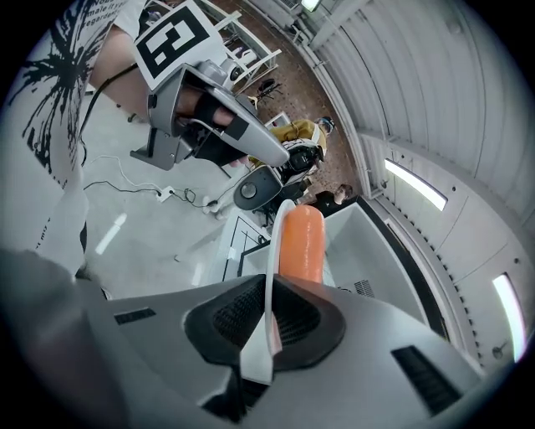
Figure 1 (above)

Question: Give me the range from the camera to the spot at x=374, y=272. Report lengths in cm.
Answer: about 30.7 centimetres

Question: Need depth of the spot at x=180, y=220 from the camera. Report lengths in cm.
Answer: about 112.2 centimetres

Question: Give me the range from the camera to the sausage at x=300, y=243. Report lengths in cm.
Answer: about 11.6 centimetres

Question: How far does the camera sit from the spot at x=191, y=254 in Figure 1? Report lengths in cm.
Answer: about 104.5 centimetres

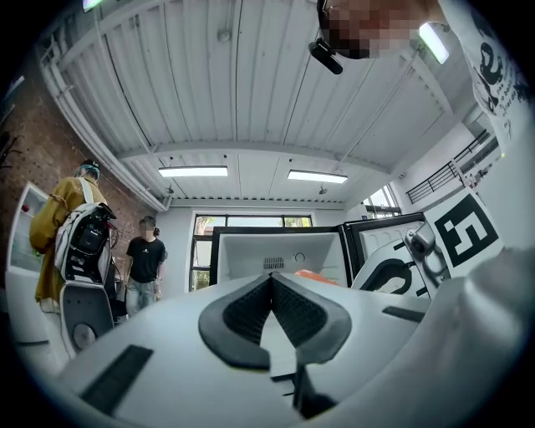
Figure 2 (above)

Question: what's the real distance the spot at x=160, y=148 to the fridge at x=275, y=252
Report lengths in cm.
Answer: about 229.5 centimetres

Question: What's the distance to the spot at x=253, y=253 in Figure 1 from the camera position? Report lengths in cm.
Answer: about 43.4 centimetres

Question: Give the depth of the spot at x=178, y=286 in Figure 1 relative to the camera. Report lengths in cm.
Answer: about 79.6 centimetres

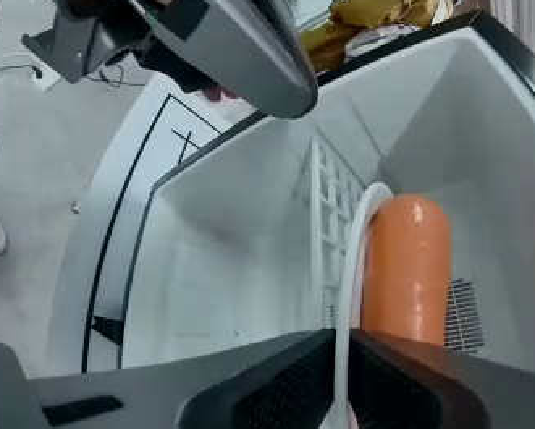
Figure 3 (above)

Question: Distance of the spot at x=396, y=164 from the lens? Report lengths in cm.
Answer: about 23.9 centimetres

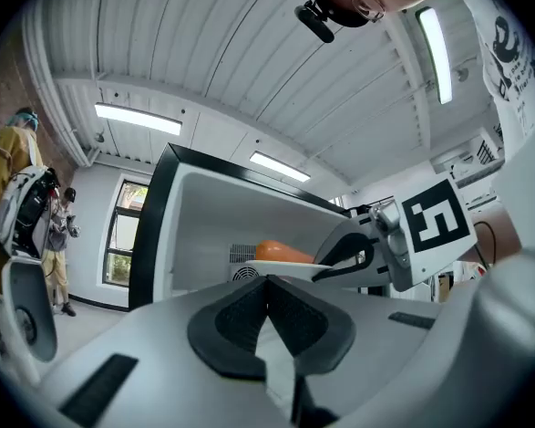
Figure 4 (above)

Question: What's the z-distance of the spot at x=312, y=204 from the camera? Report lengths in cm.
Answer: about 24.2 centimetres

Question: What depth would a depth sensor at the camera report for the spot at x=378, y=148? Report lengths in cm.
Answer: about 197.8 centimetres

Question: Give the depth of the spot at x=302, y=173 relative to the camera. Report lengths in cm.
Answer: about 225.6 centimetres

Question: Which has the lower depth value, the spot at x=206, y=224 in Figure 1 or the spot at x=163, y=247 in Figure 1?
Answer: the spot at x=163, y=247 in Figure 1

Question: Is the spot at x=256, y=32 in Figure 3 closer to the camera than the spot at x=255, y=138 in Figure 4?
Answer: yes

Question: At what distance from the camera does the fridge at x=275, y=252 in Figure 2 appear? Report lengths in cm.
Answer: about 52.3 centimetres

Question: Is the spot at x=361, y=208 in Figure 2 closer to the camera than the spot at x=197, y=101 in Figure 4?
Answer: no

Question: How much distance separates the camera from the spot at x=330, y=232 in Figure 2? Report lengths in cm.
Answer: about 37.9 centimetres

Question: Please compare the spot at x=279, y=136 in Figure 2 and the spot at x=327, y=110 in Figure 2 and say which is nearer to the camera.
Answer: the spot at x=327, y=110 in Figure 2

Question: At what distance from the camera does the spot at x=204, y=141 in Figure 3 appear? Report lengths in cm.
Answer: about 51.9 centimetres

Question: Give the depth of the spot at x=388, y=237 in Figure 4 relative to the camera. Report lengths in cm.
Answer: about 12.5 centimetres

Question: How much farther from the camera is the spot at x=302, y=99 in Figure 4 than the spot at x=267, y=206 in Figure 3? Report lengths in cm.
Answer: 102.4 centimetres

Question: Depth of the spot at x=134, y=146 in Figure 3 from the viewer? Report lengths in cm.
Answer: about 40.7 centimetres

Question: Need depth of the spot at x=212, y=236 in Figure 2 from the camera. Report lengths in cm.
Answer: about 32.3 centimetres

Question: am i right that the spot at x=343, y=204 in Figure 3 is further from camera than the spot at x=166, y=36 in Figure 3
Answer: yes

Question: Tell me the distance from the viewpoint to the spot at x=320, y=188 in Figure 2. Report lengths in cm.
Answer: about 306.7 centimetres

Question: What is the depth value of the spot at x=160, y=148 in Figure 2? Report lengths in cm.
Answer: about 148.7 centimetres

